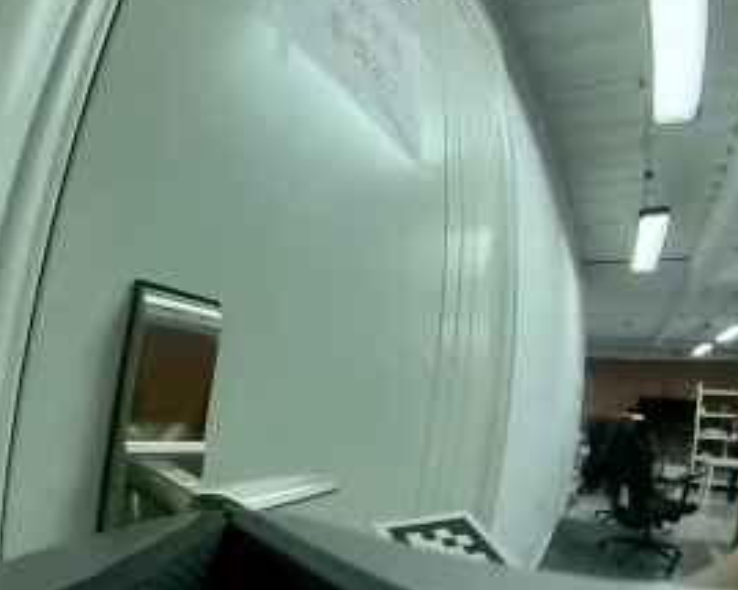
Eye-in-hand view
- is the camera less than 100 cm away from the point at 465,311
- yes
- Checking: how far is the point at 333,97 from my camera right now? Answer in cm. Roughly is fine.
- 43 cm
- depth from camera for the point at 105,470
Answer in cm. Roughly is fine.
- 20 cm
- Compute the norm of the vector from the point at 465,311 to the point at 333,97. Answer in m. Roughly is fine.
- 0.44 m
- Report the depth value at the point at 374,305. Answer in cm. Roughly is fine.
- 48 cm
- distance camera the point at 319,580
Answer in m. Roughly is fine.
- 0.06 m
